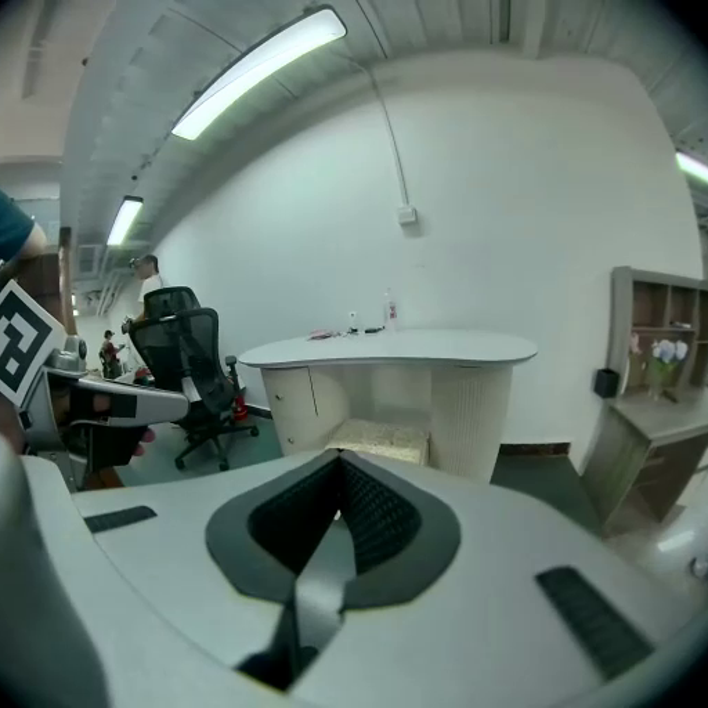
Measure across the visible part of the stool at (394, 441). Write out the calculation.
True size ~ 35.4 cm
Endpoints: (336, 430), (429, 448)
Size in the image = sqrt((429 - 336)**2 + (448 - 430)**2) = 95 px
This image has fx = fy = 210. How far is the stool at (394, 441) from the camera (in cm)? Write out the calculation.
Distance from the camera = focal length * true size / size in the image = 210 * 35.4 / 95 = 78.3 cm
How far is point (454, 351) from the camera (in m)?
0.584
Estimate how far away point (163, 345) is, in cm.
94.9
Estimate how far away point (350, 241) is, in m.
1.055
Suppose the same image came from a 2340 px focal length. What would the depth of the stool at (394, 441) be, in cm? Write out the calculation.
Distance from the camera = focal length * true size / size in the image = 2340 * 35.4 / 95 = 872.0 cm
